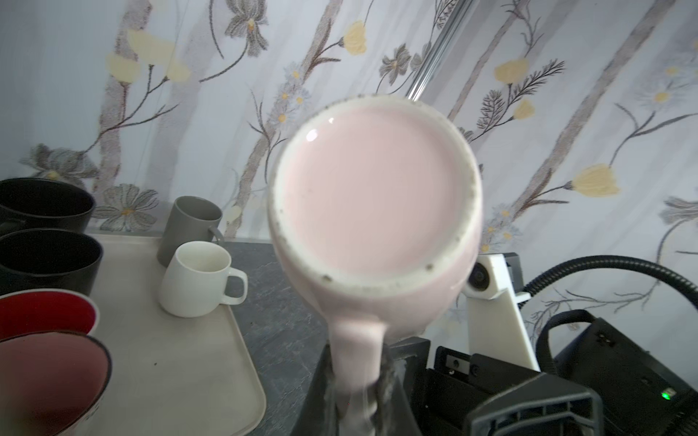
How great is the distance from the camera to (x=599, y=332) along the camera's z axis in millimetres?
192

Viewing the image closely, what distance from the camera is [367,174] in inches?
2.53

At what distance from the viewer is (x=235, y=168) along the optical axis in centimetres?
59.2

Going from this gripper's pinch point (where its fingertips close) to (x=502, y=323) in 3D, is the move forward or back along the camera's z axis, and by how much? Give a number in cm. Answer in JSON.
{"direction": "forward", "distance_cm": 8.7}

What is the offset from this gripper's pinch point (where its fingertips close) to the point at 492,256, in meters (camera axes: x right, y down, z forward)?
(0.103, -0.022, 0.090)

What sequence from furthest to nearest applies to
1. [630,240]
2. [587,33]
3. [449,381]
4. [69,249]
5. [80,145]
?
[587,33] → [630,240] → [80,145] → [69,249] → [449,381]

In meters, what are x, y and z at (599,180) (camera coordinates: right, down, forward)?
(0.537, -0.074, 0.539)

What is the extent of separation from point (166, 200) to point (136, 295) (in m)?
0.22

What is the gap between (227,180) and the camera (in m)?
0.59

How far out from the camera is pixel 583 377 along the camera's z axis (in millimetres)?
187

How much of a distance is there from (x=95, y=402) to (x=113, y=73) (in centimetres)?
44.4

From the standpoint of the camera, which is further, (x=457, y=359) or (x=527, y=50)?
(x=527, y=50)

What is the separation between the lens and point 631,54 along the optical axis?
0.53 metres

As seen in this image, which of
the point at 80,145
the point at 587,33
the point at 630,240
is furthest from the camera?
the point at 587,33

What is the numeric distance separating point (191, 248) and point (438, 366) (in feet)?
1.34

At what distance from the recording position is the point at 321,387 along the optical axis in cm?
6.6

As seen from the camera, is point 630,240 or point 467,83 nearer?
point 630,240

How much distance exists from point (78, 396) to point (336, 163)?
30.6 cm

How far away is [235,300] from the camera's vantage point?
451 mm

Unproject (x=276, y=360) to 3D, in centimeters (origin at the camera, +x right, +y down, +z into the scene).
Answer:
(-14.1, 23.7, 42.5)

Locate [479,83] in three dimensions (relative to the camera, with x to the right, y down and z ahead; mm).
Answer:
(357, -361, 714)

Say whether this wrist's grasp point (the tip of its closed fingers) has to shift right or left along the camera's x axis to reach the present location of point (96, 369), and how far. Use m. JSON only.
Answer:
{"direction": "left", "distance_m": 0.215}

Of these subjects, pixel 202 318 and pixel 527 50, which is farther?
pixel 527 50

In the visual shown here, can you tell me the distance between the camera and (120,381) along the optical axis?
29.0cm

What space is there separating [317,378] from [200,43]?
566 millimetres

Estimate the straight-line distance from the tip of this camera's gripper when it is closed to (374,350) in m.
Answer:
0.03

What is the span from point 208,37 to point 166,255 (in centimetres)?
37.8
